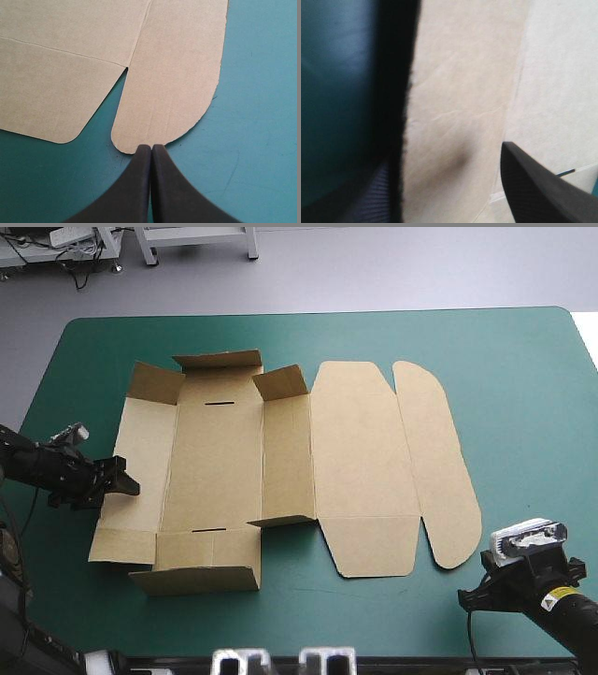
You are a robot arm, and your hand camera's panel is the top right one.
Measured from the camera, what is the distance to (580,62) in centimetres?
20.3

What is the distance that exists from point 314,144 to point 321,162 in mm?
11

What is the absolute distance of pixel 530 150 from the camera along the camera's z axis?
0.207 meters

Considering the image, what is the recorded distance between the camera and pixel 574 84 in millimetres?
209

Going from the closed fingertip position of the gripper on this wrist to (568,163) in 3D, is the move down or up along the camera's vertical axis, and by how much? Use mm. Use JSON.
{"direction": "down", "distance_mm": 37}

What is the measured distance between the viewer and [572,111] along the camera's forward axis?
0.724 feet

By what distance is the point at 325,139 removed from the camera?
115mm

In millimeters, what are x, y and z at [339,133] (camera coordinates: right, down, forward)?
(-55, 17, 117)

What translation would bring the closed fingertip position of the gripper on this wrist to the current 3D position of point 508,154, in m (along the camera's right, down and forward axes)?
(0.026, -0.007, -0.016)

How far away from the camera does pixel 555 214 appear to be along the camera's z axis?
2.50 inches

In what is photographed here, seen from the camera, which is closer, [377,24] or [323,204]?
[323,204]

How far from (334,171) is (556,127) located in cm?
18.6

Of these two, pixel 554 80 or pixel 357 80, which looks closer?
pixel 357 80

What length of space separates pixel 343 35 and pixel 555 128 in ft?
0.630

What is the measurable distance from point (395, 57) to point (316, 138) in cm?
5.6

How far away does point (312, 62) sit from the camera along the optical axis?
10.3 centimetres

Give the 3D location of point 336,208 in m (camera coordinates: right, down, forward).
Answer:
(-0.032, 0.031, 0.066)

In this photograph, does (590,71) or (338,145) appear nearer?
(338,145)

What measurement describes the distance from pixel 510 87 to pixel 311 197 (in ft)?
0.457

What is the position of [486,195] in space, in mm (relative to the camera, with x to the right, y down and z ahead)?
(31, 78, 187)

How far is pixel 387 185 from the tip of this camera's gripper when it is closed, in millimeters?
36

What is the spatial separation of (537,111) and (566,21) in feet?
0.241

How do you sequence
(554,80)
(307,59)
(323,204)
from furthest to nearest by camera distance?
(554,80)
(307,59)
(323,204)

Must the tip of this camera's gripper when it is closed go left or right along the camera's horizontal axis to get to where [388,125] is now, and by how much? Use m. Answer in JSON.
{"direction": "left", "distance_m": 0.034}

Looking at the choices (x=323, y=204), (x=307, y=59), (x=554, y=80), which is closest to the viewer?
(x=323, y=204)

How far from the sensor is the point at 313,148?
0.113 metres

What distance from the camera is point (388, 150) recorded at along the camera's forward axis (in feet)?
0.355
